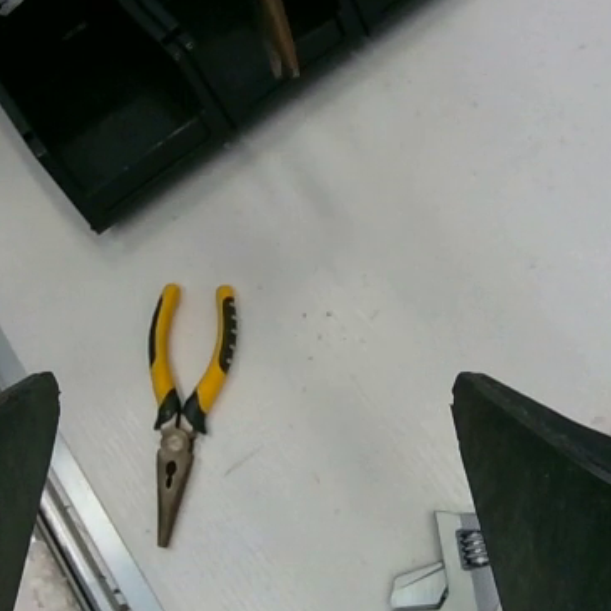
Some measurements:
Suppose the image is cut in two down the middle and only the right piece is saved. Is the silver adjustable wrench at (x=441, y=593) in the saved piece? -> yes
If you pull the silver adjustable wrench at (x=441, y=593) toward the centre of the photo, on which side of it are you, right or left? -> left
